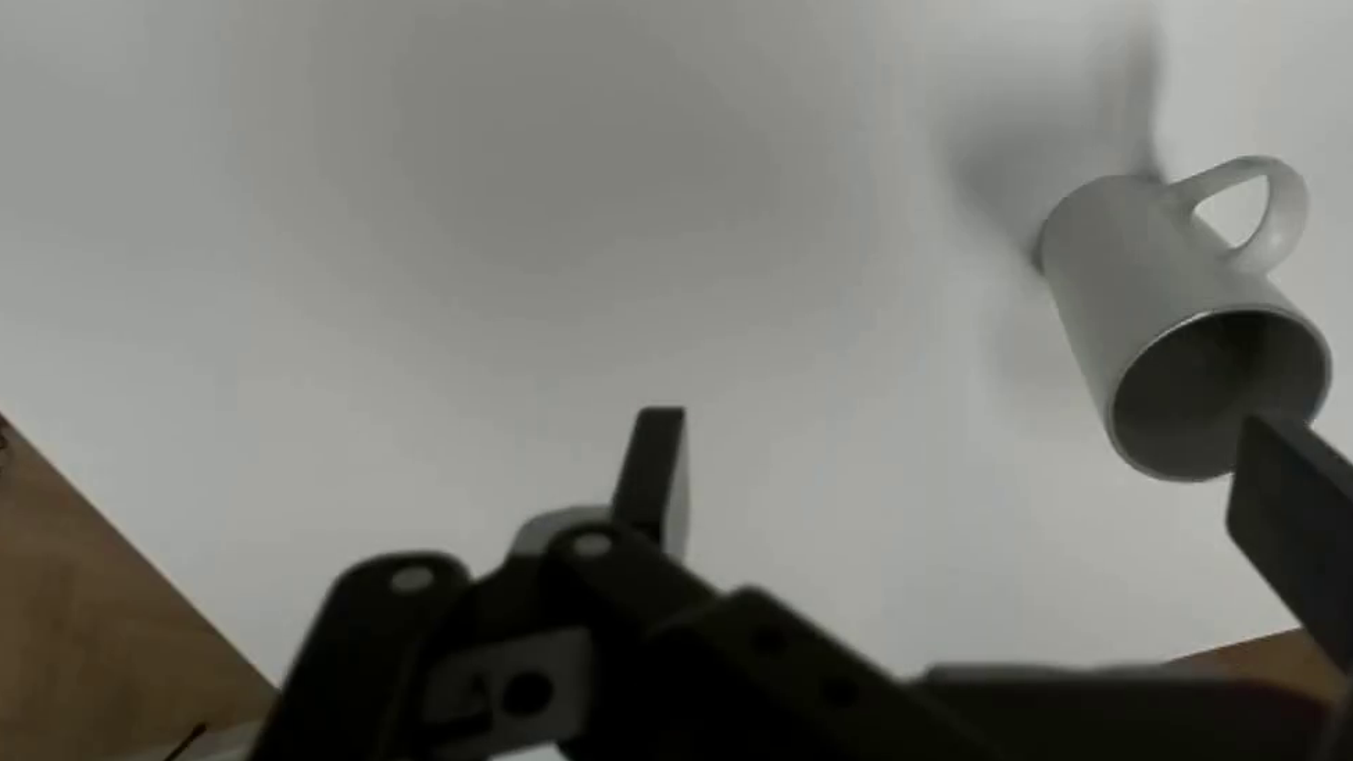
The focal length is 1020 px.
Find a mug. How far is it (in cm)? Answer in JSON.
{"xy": [1198, 349], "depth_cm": 43.8}
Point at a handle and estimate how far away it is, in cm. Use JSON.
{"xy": [1273, 240], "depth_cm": 36.6}
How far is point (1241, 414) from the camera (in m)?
0.406
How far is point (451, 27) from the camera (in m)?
0.421
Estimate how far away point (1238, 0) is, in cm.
42.6
